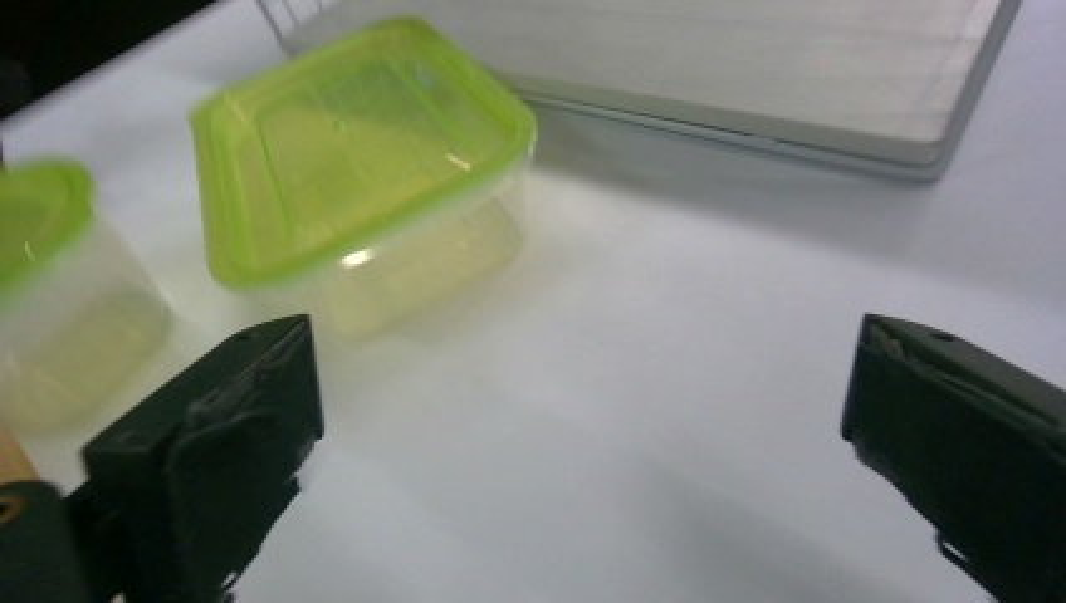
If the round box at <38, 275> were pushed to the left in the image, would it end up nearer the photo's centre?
no

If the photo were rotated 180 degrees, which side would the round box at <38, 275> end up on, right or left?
right

